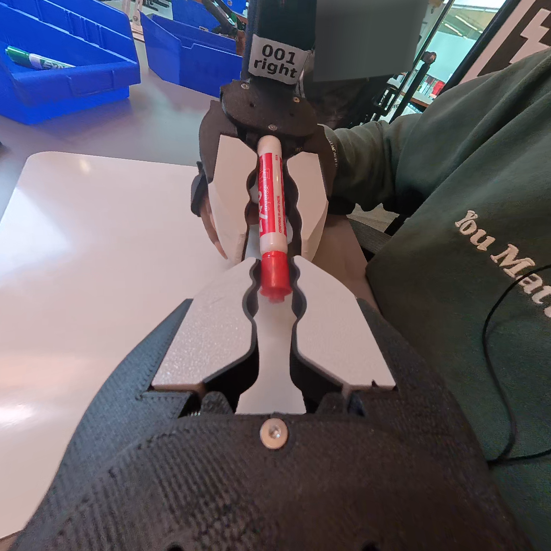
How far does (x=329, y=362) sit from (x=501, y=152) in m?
0.272

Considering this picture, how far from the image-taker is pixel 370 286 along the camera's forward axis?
0.921 ft

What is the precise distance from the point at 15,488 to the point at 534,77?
18.23 inches

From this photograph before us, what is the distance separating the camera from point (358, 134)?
0.325 m

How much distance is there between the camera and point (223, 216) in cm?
14.0

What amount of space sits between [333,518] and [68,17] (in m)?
0.607

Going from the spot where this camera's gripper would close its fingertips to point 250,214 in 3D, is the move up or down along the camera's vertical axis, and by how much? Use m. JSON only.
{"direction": "up", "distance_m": 0.045}

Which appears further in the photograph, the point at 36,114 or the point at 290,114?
the point at 36,114

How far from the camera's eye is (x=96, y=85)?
0.316 meters

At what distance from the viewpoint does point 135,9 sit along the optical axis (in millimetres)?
779

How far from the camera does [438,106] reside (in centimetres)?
29.2

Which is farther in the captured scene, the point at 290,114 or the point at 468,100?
the point at 468,100

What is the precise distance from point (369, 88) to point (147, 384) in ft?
4.249

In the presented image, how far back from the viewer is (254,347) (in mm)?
75

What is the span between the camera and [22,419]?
0.123 m

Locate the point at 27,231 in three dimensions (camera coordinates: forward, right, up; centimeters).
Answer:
(18.9, -20.3, 3.6)

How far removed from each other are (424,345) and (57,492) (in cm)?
24.2

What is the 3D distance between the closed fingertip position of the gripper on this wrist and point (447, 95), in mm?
338

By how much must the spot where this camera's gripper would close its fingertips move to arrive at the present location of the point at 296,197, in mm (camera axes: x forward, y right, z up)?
(15, 15, 45)

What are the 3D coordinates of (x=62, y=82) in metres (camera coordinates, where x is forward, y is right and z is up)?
(0.275, -0.253, 0.229)

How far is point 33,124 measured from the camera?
277mm

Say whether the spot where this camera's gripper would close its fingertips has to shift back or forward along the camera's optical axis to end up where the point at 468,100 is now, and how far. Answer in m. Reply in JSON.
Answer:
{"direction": "forward", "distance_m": 0.114}

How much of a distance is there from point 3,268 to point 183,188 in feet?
0.584

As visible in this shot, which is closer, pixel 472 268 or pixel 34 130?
pixel 472 268

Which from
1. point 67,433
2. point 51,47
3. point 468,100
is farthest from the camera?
point 51,47

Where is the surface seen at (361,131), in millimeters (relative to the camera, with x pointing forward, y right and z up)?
(330, 123, 206)

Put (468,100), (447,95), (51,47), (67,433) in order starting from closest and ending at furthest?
(67,433), (468,100), (447,95), (51,47)
